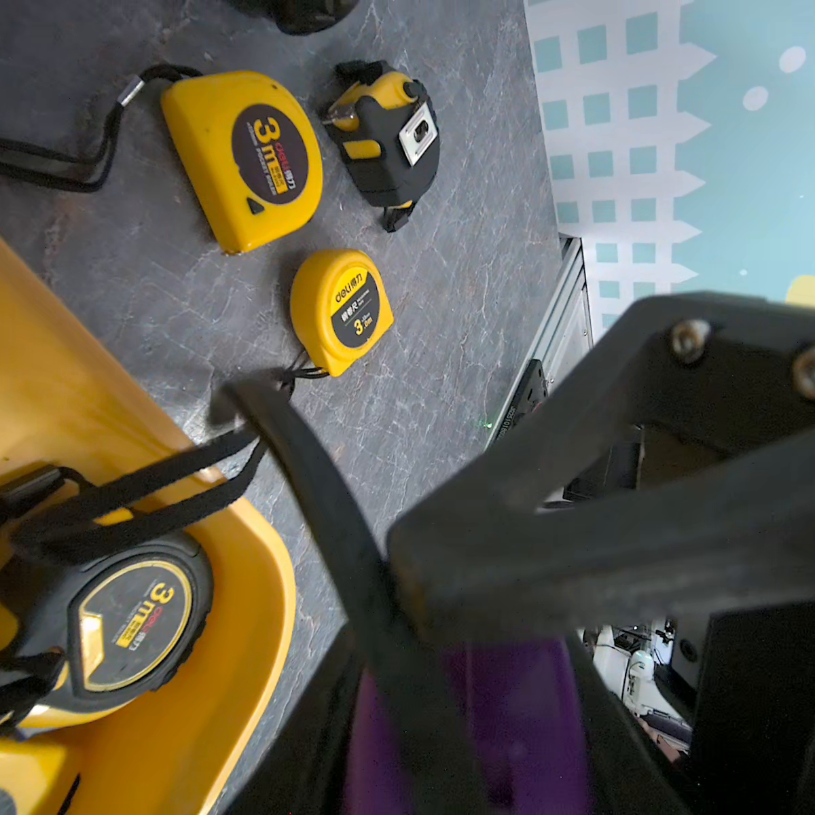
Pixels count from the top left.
How much is the width of the tape measure located at 342,315? Answer in millimetres. Answer: 56 millimeters
What's the camera depth reading for the tape measure located at 342,315? Answer in millimetres. Answer: 237 millimeters
